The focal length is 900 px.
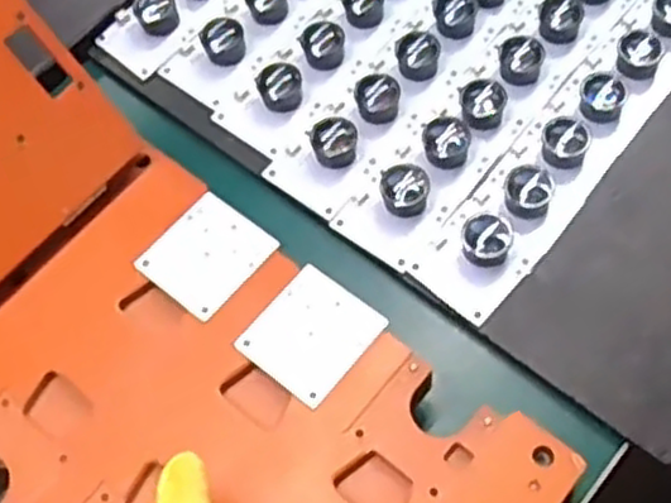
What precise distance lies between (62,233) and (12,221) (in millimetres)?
24

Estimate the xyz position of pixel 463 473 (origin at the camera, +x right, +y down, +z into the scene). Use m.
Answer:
(0.048, 0.084, 0.338)

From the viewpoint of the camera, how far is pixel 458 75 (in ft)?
1.50

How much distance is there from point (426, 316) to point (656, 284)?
105 mm

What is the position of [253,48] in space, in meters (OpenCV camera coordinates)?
(-0.043, -0.107, 0.474)

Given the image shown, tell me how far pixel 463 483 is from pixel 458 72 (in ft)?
0.71

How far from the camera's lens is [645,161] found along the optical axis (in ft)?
1.40

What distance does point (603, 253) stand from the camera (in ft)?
1.34

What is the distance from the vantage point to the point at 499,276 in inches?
15.87

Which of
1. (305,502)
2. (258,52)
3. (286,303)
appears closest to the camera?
(305,502)

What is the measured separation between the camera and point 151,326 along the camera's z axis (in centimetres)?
37.7

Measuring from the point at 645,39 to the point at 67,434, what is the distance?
32.3 centimetres

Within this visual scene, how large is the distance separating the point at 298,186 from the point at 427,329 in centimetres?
9.5

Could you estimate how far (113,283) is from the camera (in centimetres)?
38.7

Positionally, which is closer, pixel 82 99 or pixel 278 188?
pixel 82 99

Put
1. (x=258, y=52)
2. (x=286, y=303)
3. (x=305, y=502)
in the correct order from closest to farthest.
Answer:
1. (x=305, y=502)
2. (x=286, y=303)
3. (x=258, y=52)

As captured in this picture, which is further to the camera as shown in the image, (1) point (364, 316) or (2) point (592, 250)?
(2) point (592, 250)

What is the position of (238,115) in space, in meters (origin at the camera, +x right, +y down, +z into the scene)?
(-0.049, -0.069, 0.458)

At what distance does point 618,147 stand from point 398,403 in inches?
6.82

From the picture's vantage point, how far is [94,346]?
14.75 inches

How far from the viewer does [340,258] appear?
0.42 m

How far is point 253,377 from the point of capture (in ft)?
1.19
